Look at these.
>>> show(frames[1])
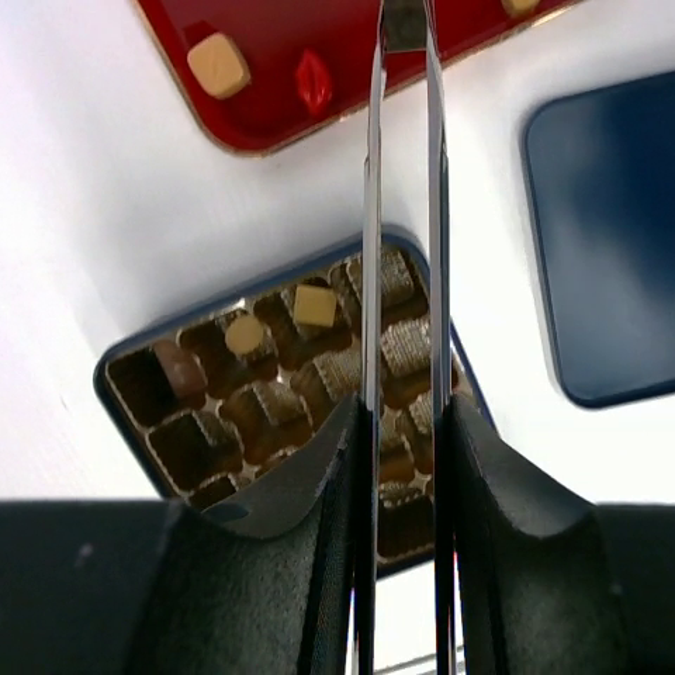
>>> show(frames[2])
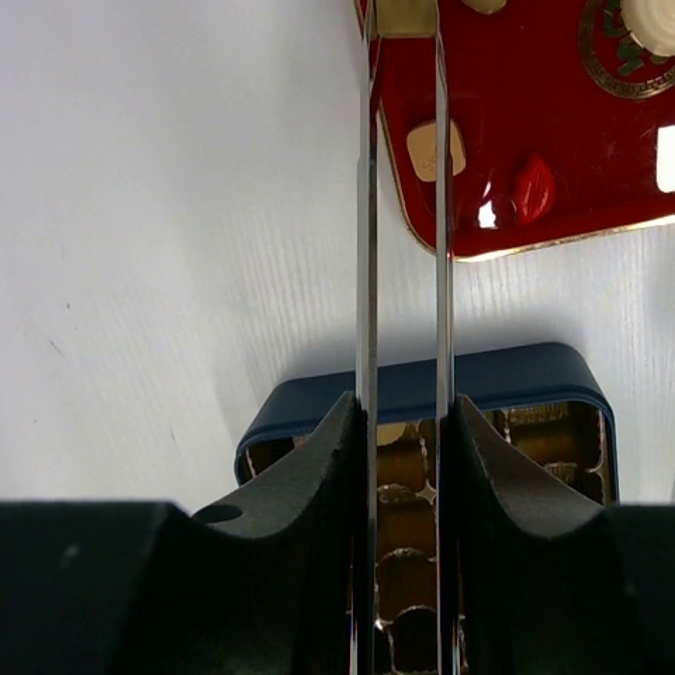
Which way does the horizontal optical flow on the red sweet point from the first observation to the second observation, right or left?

right

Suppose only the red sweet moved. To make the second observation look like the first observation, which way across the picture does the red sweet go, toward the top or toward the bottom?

toward the top

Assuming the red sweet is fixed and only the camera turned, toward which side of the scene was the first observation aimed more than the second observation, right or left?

right

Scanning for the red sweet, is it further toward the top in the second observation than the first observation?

no

